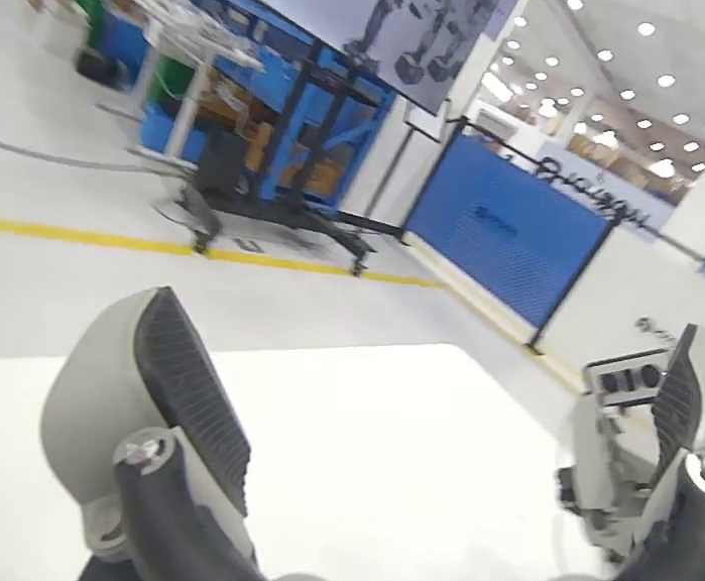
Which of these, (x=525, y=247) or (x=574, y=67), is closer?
(x=525, y=247)

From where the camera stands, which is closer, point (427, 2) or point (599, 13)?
point (427, 2)

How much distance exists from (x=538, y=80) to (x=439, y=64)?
4.347 meters

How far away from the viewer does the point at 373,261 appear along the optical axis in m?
3.324

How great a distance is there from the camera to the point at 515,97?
6359 mm

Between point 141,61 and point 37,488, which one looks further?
point 141,61

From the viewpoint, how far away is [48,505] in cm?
32.8

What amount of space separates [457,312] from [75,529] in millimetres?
3066

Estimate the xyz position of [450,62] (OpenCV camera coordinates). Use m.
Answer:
(0.551, -1.306, 2.720)

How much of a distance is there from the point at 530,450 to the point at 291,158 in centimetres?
276.7

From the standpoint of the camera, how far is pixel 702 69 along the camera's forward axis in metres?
4.907

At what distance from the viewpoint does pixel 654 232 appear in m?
2.796

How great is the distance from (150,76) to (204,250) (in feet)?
6.336

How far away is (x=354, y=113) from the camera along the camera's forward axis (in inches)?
127.05

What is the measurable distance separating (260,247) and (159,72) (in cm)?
159.4

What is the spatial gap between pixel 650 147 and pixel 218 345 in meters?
6.034

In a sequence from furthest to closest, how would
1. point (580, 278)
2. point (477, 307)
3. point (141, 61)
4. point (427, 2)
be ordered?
point (141, 61)
point (477, 307)
point (580, 278)
point (427, 2)

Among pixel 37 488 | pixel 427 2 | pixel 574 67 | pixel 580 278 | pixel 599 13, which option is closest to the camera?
pixel 37 488

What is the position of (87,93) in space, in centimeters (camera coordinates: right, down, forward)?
(-174.9, -130.8, 353.6)

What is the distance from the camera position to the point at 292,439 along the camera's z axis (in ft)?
1.550

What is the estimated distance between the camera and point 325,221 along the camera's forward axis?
2.950m

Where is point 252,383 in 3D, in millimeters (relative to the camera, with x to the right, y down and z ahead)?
(-100, 95, 516)

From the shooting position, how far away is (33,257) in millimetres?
1743
